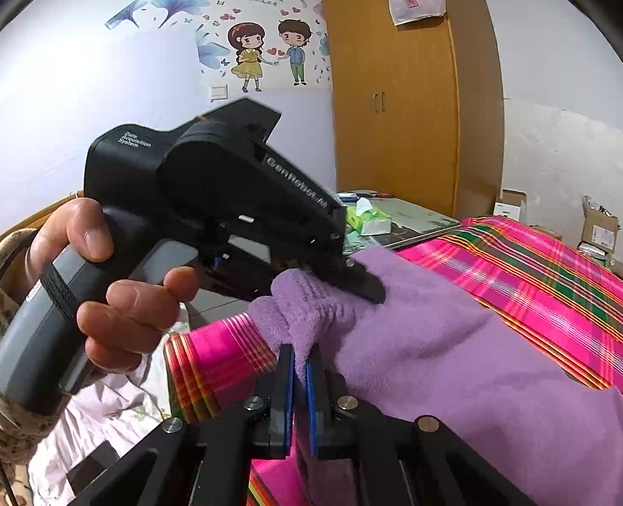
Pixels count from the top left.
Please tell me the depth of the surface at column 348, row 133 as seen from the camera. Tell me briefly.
Roughly 54.0 inches.
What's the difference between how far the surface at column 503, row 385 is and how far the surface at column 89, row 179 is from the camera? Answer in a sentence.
I'd say 1.4 inches.
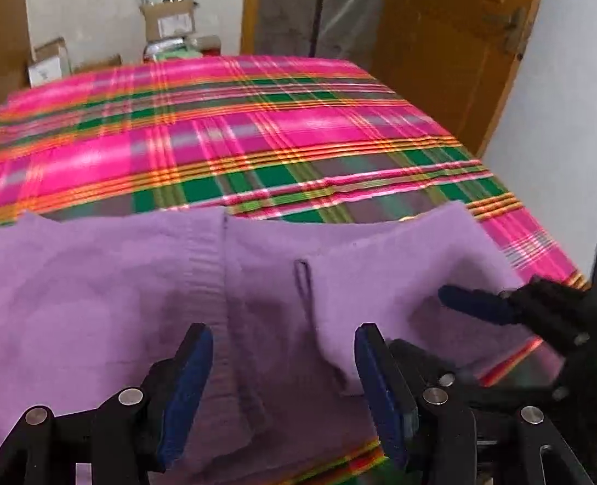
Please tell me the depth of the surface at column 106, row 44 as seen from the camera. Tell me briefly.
Roughly 42.4 inches.
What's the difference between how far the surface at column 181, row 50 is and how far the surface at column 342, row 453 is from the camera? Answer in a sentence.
I'd say 35.2 inches.
